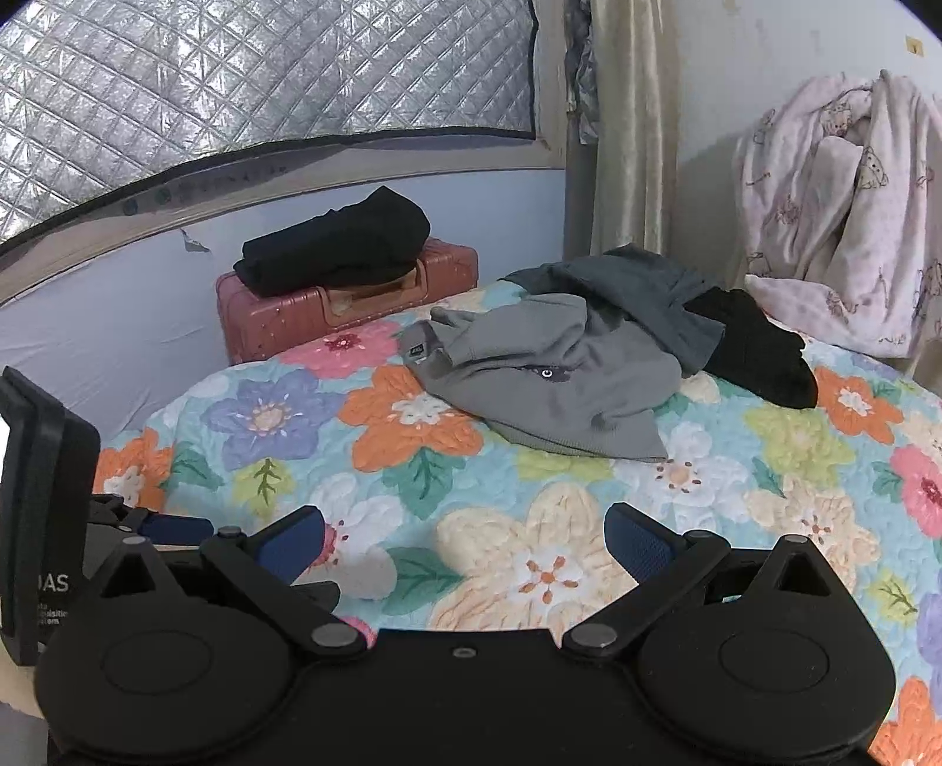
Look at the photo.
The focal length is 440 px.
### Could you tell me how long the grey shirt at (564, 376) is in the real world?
about 0.319 m

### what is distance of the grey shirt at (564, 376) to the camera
about 0.442 m

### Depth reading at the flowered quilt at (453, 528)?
about 0.321 m

